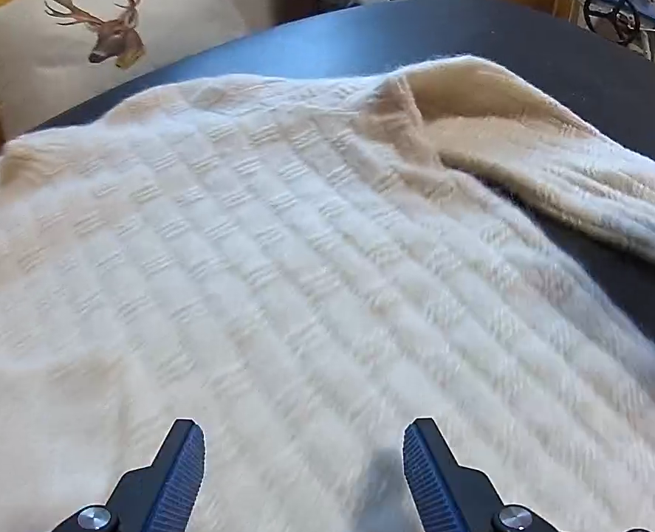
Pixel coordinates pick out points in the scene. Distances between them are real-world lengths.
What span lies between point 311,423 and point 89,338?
0.101 m

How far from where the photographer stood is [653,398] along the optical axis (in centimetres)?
13.4

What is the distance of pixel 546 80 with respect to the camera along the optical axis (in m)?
0.348

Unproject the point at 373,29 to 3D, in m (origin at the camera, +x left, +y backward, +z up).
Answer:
(-0.051, -0.434, 0.253)

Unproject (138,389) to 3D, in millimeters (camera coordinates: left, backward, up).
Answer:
(69, -150, -44)

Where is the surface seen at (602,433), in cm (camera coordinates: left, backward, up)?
(-9.6, -12.7, -5.4)

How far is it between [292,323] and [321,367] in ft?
0.073

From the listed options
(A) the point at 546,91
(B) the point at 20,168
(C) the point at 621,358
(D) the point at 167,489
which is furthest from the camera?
(A) the point at 546,91

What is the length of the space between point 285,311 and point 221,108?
0.599 ft

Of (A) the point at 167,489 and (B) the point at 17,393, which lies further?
(B) the point at 17,393

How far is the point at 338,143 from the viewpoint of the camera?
9.54 inches

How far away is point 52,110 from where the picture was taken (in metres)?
0.639

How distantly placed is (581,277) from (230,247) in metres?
0.157

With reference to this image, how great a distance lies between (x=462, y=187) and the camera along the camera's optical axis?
217 millimetres

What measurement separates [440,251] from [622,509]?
0.125 metres

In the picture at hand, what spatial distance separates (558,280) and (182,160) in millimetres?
213

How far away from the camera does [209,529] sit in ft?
0.379

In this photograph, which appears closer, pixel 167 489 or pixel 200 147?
pixel 167 489

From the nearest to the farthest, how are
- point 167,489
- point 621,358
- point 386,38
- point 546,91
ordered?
point 167,489, point 621,358, point 546,91, point 386,38

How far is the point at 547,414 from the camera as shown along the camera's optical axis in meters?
0.134

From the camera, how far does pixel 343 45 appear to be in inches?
15.70

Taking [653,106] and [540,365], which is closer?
[540,365]

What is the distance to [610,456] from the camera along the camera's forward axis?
0.121m
